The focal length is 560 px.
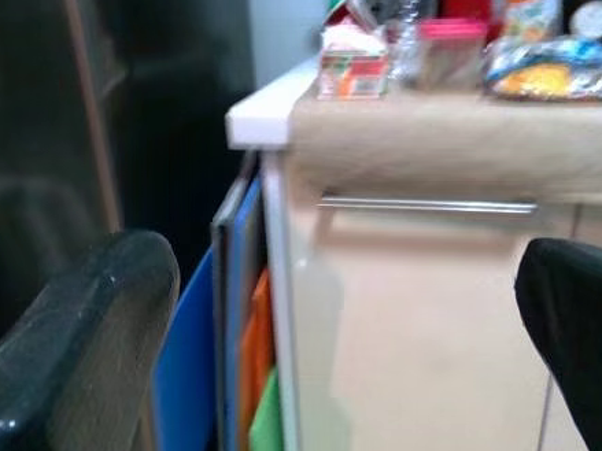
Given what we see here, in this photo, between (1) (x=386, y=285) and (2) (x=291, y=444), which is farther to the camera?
(2) (x=291, y=444)

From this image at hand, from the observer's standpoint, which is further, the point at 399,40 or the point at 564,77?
the point at 399,40

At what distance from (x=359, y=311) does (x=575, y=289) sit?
0.54 meters

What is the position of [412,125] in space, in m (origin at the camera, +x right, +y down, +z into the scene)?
(0.100, -0.091, 0.502)

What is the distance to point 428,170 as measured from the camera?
0.51m

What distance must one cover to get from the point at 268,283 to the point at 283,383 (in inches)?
5.48

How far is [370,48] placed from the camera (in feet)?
1.78

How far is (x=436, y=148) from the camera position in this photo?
50.0 centimetres

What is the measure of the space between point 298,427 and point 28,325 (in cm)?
69.1

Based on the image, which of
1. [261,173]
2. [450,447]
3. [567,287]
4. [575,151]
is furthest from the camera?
[450,447]

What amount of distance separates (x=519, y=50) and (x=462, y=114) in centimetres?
10.4

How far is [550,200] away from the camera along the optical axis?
504 millimetres

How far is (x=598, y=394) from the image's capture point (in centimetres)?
7.9

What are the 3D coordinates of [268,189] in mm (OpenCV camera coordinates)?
(-34, -37, 578)

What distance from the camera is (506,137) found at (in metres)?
0.48

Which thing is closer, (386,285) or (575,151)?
(575,151)

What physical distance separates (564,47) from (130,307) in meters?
0.54

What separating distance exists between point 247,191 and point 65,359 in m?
0.50

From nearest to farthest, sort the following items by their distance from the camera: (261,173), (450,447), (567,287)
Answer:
1. (567,287)
2. (261,173)
3. (450,447)

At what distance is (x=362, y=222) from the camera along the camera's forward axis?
572 millimetres

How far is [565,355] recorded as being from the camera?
88 millimetres

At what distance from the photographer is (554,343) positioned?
91 millimetres

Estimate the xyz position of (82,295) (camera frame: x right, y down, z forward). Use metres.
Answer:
(-0.028, 0.009, 0.071)
